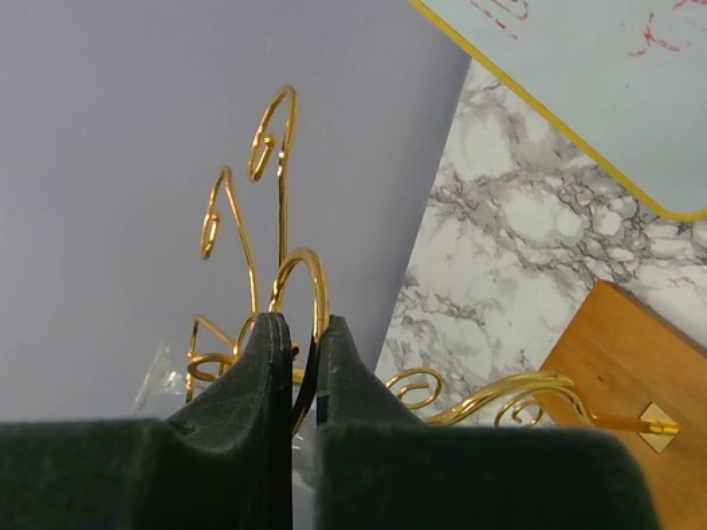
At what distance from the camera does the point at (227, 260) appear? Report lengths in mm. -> I'd estimate 687 mm.
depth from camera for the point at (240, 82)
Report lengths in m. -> That's 0.645 m.
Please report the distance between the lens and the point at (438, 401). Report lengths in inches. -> Close to 24.5 in.
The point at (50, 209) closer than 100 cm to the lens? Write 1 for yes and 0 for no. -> 1
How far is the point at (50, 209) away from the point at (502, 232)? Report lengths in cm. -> Around 51.7 cm.
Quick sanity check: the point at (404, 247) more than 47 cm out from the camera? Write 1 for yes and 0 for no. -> 1
